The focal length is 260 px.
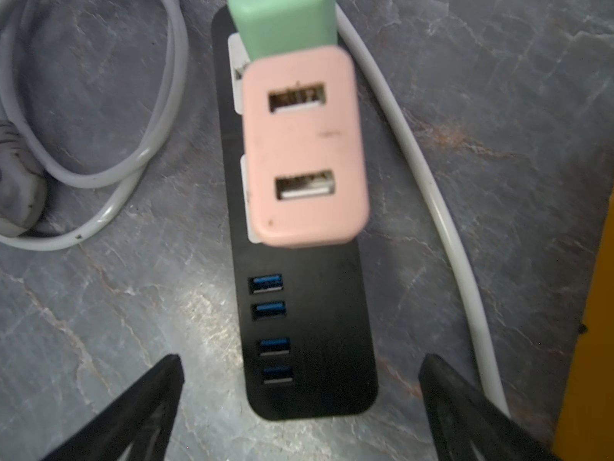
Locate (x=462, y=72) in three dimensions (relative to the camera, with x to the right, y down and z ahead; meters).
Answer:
(0.076, -0.073, 0.128)

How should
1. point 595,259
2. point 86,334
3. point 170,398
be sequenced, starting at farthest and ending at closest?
1. point 86,334
2. point 595,259
3. point 170,398

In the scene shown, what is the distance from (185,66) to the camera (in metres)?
0.130

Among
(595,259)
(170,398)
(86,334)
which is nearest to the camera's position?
(170,398)

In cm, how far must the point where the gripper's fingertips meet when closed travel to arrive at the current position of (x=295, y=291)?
2.6

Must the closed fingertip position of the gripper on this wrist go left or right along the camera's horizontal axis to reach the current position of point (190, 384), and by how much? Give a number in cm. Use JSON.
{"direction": "left", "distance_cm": 5.5}

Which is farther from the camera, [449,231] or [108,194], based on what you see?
[108,194]

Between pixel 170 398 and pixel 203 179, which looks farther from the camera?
pixel 203 179

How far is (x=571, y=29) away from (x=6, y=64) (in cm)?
30.3

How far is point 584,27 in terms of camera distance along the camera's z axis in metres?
0.124

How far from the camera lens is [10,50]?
148 millimetres

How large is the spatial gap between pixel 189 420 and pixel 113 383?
0.148 ft

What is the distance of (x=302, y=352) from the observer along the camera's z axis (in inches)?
3.80

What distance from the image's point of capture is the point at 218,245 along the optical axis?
0.134 m

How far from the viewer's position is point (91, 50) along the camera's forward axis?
149 mm

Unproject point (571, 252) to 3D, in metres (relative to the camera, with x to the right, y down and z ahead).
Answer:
(0.117, 0.009, 0.119)

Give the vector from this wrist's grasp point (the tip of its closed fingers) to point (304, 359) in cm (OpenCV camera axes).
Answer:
(0.3, -0.3, 0.1)

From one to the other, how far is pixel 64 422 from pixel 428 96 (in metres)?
0.246

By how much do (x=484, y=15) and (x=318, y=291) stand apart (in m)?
0.151

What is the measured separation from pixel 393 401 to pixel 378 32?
0.557ft

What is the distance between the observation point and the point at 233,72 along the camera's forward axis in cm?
10.7

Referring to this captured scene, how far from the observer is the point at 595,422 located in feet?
0.334

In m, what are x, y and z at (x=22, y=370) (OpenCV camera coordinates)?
(-0.158, 0.072, 0.140)

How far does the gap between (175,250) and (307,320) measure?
0.083m

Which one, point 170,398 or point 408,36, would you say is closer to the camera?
point 170,398

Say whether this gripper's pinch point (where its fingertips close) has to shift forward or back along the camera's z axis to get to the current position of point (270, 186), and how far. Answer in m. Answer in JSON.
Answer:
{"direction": "back", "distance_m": 0.040}

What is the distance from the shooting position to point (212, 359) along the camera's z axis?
131 mm
